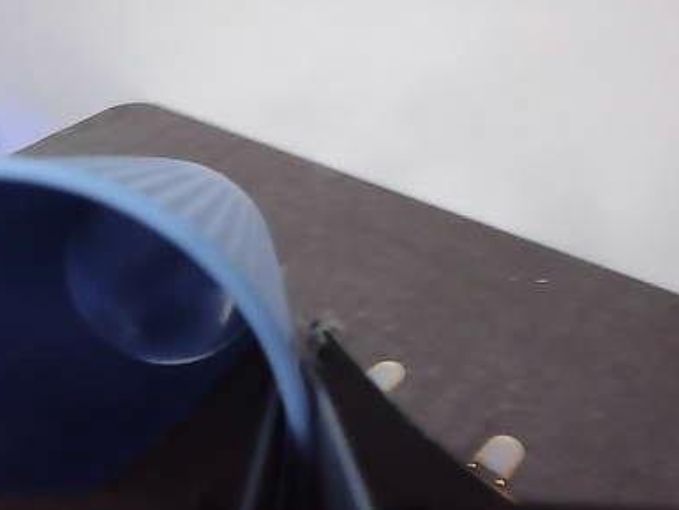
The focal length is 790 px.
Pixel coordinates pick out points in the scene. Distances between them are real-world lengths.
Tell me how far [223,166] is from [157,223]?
902mm

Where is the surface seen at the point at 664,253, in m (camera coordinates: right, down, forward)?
(0.313, -0.003, 0.791)

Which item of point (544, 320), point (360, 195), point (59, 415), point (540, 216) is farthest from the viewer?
point (360, 195)

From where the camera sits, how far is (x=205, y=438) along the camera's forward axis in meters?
0.09

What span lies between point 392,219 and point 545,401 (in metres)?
0.29

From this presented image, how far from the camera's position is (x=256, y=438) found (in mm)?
95

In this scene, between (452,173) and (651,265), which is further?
(452,173)

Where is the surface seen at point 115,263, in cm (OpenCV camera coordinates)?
(-5.5, 0.2, 19.2)

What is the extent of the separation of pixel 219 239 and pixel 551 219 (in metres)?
0.77

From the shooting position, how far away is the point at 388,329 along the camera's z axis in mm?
754

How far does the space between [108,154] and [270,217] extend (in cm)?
26.1

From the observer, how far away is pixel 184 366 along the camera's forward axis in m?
0.20

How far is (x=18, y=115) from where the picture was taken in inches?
47.82

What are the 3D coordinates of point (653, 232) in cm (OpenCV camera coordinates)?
(30.1, -2.3, 78.4)

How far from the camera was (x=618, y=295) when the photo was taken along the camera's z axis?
0.80 m

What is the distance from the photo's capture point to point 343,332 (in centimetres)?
75.0

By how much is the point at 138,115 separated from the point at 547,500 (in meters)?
0.75

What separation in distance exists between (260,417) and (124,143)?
988 millimetres

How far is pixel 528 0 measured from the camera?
72.1 cm

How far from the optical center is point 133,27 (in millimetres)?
989

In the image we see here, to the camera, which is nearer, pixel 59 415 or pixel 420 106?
pixel 59 415

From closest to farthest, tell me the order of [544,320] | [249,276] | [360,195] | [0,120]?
[249,276], [544,320], [360,195], [0,120]

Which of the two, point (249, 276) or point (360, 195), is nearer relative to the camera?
point (249, 276)
